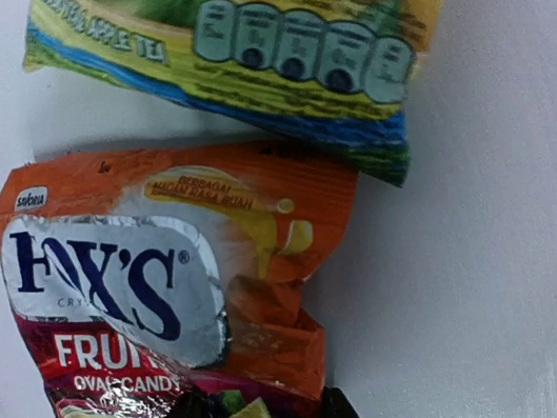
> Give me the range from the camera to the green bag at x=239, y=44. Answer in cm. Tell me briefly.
Around 6.2 cm.
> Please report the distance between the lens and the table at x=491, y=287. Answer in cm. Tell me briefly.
7.0 cm from the camera.
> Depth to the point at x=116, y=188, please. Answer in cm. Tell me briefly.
Looks like 8.0 cm.
